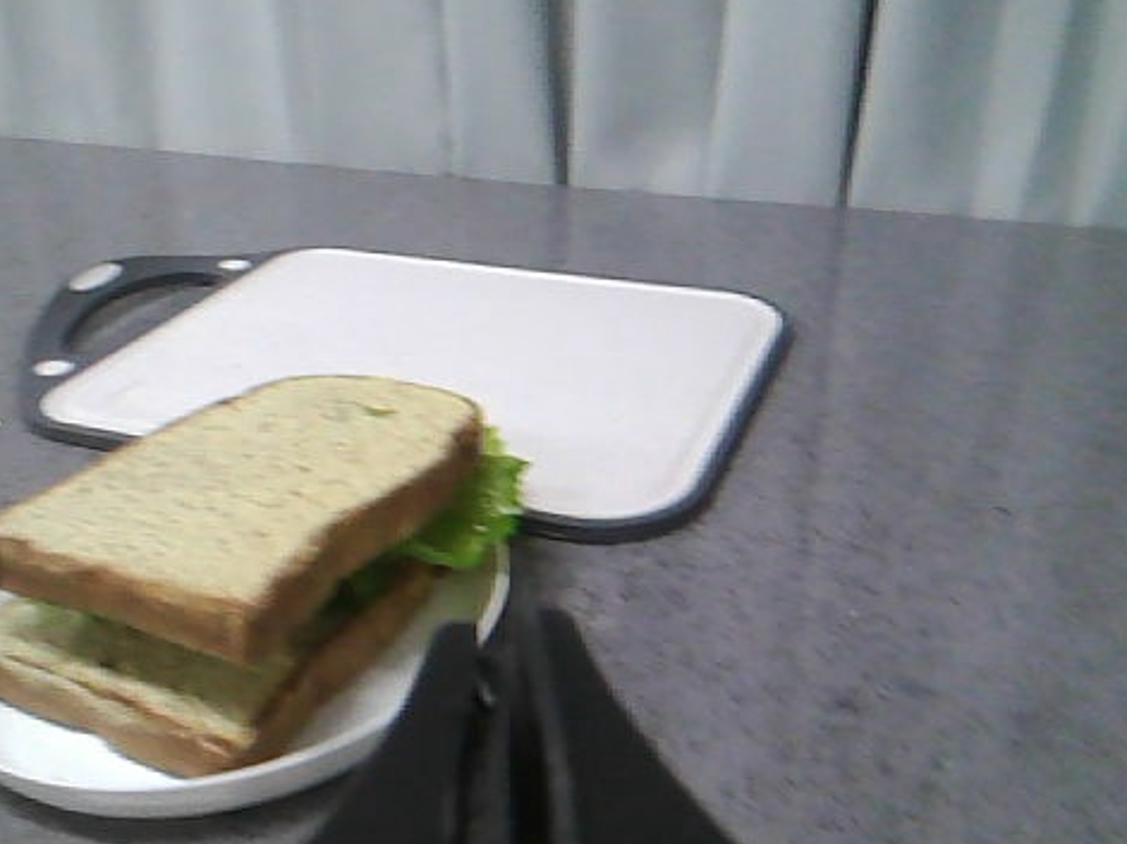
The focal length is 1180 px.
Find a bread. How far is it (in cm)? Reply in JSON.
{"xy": [206, 534], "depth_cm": 33.0}
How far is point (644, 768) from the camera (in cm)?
8.4
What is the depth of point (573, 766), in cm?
8.4
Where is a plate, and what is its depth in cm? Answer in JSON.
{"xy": [51, 761], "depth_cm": 34.0}
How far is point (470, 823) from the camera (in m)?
0.080
